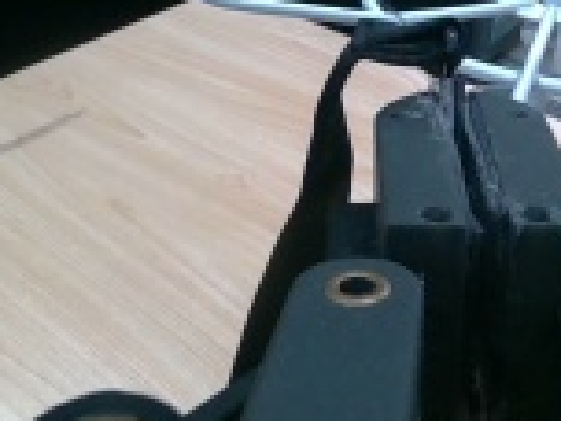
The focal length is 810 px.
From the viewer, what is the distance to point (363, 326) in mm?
67

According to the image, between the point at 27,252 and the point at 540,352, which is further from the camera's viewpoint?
the point at 27,252

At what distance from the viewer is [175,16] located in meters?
0.639

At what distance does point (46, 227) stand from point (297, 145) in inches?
5.96

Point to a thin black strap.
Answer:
(326,138)

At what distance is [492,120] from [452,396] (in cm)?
3.4

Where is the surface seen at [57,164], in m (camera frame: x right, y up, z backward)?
(-0.129, 0.029, -0.491)

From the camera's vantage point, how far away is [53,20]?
1219 mm

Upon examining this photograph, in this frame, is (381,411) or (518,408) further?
(518,408)

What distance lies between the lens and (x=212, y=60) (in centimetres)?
58.4

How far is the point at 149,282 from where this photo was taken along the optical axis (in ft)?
1.361

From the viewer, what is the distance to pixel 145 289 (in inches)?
16.17

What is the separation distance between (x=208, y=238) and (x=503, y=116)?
0.347 meters

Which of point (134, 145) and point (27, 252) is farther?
point (134, 145)

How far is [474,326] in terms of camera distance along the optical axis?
86 mm

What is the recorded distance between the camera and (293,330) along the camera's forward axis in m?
0.067

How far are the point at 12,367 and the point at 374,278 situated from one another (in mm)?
334

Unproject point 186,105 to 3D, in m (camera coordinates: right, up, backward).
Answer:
(-0.060, 0.070, -0.538)
